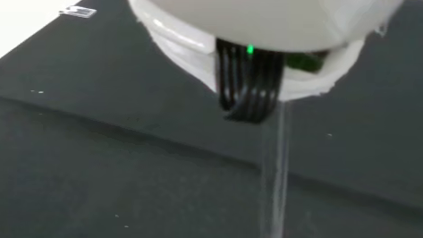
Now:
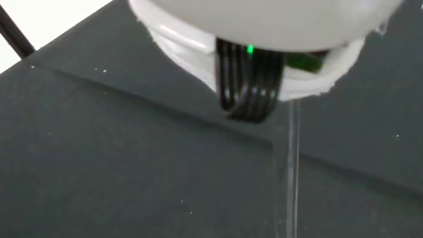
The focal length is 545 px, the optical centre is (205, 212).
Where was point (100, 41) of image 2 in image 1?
[35, 63]
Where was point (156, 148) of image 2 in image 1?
[90, 166]
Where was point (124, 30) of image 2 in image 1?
[60, 51]
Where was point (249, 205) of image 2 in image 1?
[183, 215]
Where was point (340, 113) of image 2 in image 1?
[272, 118]
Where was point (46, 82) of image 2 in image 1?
out of view
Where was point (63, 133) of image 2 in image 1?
out of view
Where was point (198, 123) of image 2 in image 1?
[133, 137]
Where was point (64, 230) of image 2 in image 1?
out of view
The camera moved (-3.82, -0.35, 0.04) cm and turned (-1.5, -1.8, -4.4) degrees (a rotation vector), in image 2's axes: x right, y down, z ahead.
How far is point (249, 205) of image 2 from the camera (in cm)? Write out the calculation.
In image 1: (183, 215)
Lens distortion: small
Corrected for the turn = (183, 215) rotated by (1.5, 1.8, 4.4) degrees = (200, 200)
Disparity in x = 200 - 249 = -49 px
Pixels from centre = 200 - 205 = -5 px
Depth = (focal length * move right - pixels from centre * move ahead) / disparity = (545 * (-3.82) - (-5) * 0.04) / (-49) = (-2081.9 - (-0.2)) / (-49) = -2081.7 / (-49) = 42.5 cm
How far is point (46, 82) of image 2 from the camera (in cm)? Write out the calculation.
In image 1: out of view, so can't triangulate
Depth ≈ 56.5 cm
